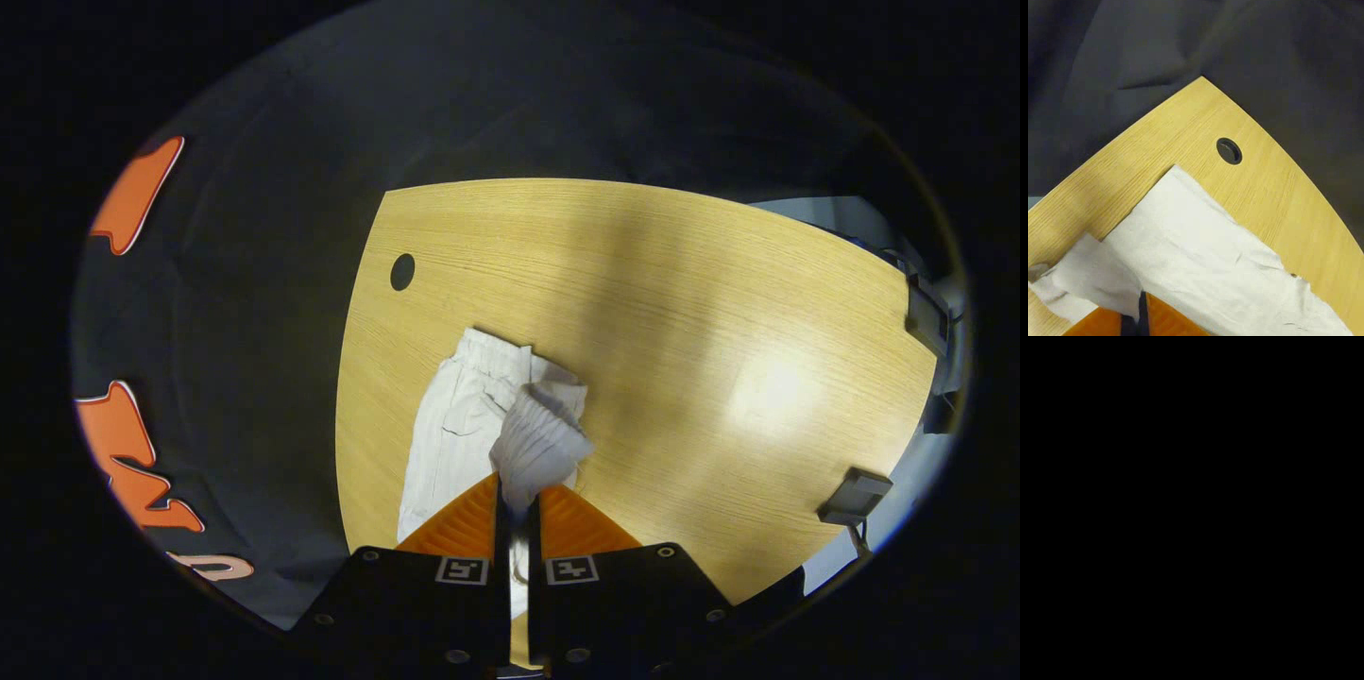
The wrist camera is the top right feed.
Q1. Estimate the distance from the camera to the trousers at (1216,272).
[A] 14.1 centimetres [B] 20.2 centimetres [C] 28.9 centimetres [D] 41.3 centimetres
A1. C

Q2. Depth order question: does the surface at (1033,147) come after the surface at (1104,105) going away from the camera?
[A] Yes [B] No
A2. A

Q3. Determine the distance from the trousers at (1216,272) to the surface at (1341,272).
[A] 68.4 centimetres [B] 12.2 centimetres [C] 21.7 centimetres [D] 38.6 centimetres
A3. D

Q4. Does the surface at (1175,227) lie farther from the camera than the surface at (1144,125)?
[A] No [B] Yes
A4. A

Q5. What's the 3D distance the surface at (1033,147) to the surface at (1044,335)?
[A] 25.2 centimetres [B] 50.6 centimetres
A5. B

